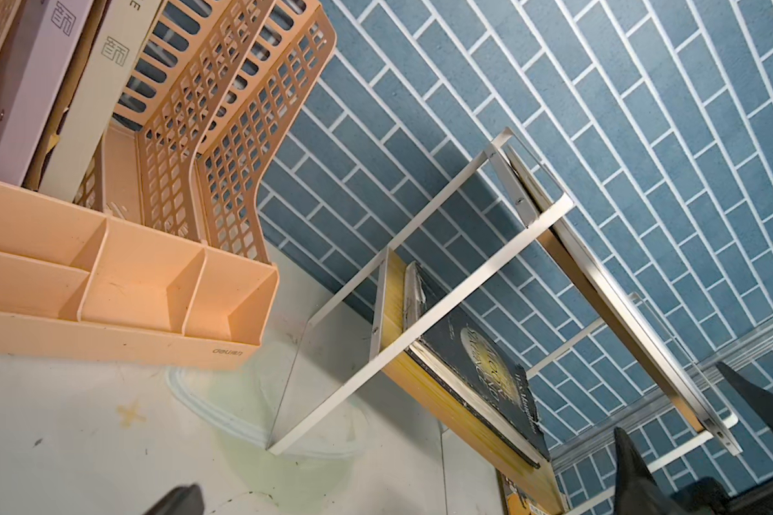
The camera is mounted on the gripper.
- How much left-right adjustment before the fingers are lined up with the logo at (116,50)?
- Approximately 18.2 cm left.
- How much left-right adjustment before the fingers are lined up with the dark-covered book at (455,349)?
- Approximately 4.4 cm right.
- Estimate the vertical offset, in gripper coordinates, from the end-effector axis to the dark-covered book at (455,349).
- It's 20.9 cm down in the gripper's frame.
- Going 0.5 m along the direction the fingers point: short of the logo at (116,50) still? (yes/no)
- no
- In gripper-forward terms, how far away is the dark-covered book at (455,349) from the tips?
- Something like 28.5 cm.
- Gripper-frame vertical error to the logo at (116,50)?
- The gripper should go 6.3 cm up.
